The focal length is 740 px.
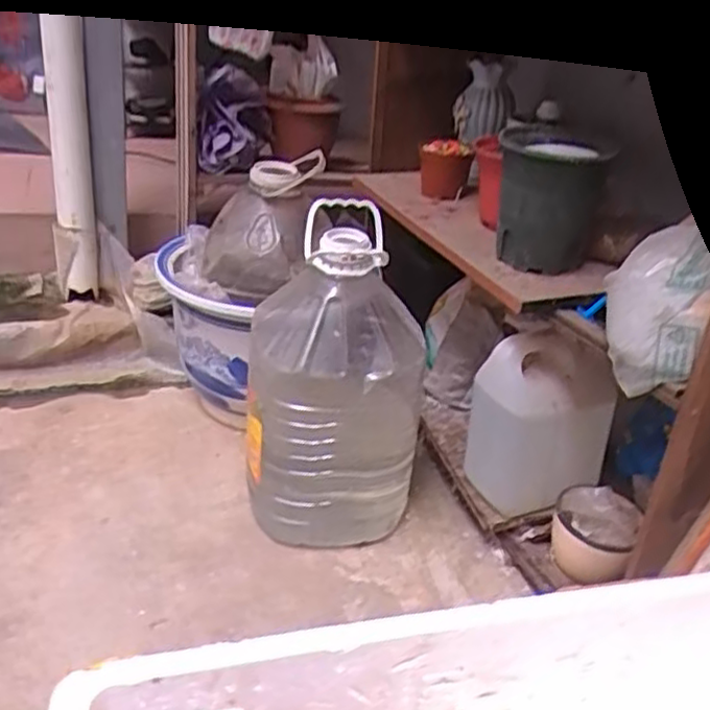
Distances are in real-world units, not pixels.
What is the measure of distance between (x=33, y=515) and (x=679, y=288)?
101.3 cm

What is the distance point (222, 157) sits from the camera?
1496 mm

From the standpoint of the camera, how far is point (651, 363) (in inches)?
31.70

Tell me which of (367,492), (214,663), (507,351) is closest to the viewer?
(214,663)

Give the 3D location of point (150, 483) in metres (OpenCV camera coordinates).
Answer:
(-0.357, 0.225, 1.302)

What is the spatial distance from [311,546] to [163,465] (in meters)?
0.34

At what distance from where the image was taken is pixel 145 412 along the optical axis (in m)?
1.49

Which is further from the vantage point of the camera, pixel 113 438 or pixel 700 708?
pixel 113 438

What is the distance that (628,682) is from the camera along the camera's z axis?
75.4 cm

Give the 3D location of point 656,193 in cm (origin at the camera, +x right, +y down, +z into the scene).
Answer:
(43.5, -23.3, 107.5)

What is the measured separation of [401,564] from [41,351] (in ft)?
2.84

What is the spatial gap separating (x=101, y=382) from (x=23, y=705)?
762mm

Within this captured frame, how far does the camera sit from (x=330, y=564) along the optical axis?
1158mm

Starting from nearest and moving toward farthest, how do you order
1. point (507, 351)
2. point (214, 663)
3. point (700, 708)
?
point (214, 663)
point (700, 708)
point (507, 351)

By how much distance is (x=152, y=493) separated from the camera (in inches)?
50.39

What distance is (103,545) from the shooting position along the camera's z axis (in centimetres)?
114.4

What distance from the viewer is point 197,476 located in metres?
1.32

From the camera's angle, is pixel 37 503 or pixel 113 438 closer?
pixel 37 503

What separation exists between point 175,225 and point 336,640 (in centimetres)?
125.3

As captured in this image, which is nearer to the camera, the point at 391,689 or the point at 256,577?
the point at 391,689

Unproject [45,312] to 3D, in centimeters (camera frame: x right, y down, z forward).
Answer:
(-67.7, -9.2, 162.8)

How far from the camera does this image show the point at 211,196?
158.4 cm

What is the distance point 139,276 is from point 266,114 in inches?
17.06
